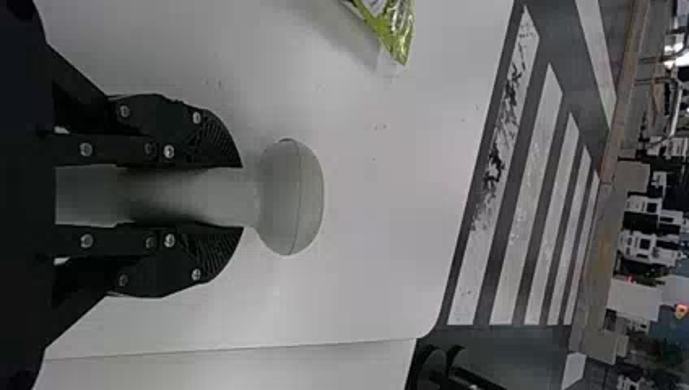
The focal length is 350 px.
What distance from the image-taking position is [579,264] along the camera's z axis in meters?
5.01

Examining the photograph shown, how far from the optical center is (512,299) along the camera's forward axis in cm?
306.3

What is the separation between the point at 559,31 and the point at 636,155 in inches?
151.89

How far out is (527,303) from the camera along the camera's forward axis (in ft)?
11.14

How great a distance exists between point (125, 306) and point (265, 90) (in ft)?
0.54

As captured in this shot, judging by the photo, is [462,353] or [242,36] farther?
[462,353]

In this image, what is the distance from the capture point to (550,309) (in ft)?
13.37

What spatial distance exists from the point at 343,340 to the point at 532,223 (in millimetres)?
3278

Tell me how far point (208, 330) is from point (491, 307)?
2.86 m

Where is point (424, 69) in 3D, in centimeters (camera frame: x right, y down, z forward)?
(8.3, -13.8, 39.0)

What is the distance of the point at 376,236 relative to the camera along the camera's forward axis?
364 millimetres

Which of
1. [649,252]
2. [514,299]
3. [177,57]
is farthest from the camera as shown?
[649,252]

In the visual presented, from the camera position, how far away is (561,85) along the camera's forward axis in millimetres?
3305

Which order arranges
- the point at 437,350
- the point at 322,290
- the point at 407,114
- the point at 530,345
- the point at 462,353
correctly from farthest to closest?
the point at 530,345 > the point at 462,353 > the point at 437,350 > the point at 407,114 > the point at 322,290

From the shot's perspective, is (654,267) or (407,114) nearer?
(407,114)

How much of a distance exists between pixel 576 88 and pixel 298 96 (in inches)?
170.14

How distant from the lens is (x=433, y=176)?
43.1cm

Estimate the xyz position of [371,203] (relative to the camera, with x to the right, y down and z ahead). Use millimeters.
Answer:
(21, 10, 351)

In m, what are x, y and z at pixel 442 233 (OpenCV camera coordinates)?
(0.122, 0.052, 0.464)

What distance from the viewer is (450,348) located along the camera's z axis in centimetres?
228.6

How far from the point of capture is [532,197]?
3.08m

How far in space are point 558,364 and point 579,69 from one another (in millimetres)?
3888

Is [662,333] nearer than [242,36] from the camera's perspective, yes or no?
No
